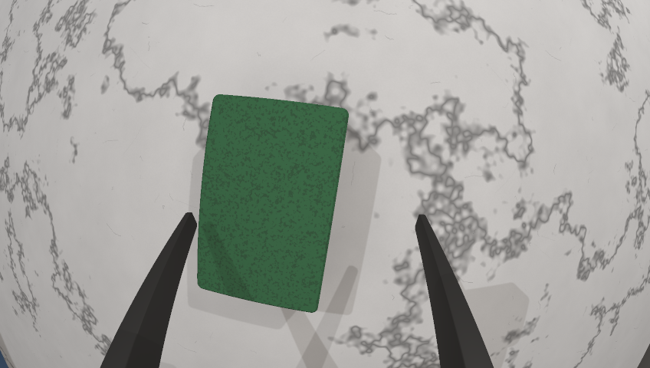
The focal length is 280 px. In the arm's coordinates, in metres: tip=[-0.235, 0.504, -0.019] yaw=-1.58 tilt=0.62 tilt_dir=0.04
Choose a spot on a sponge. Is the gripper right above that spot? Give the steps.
Sponge: at (269, 198)
Going straight down, the gripper lands at: (303, 218)
Gap right in the picture ≈ -0.014 m
Gap up in the picture ≈ 0.008 m
Picture right, in the arm's axes = (cos(yaw), sin(yaw)) = (cos(-1.58), sin(-1.58)) = (-0.009, -1.000)
Picture up, in the arm's axes = (-sin(yaw), cos(yaw)) = (1.000, -0.009)
Move = gap right * picture right + gap up * picture up = -0.014 * (-0.009, -1.000) + 0.008 * (1.000, -0.009) = (0.008, 0.014) m
New position = tip + move = (-0.235, 0.504) + (0.008, 0.014) = (-0.227, 0.518) m
Distance to move = sqrt(0.008^2 + 0.014^2) = 0.016 m
Lined up (within 0.02 m)? 0.016 < 0.02, so yes
